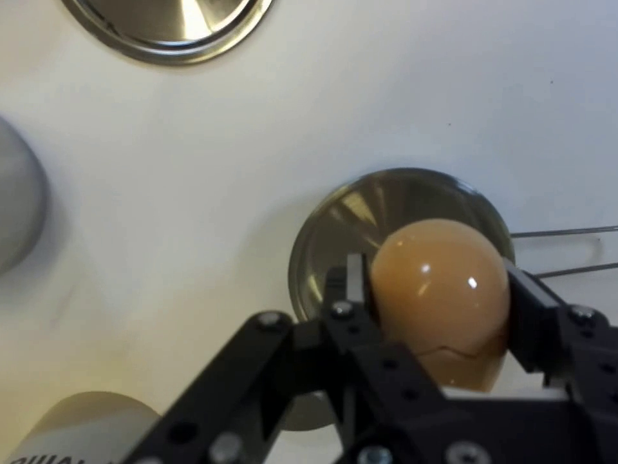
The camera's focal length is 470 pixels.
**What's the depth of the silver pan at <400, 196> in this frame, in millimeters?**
Close to 209 millimeters.

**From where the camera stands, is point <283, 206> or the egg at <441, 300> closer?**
The egg at <441, 300> is nearer.

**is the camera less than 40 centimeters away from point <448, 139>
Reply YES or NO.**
YES

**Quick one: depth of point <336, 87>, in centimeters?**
Roughly 20.7 centimeters from the viewpoint.

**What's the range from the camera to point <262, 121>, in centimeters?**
I'd estimate 21.4 centimeters.

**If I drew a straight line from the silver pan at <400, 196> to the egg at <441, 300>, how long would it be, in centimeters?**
Best guess: 7.9 centimeters.

